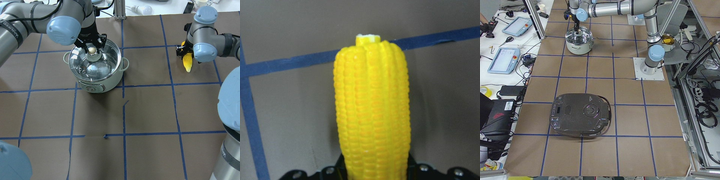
point column 402, row 60 observed depth: 0.111 m
the cob at column 371, row 112 depth value: 0.103 m
sensor-to-point column 342, row 68 distance: 0.108 m
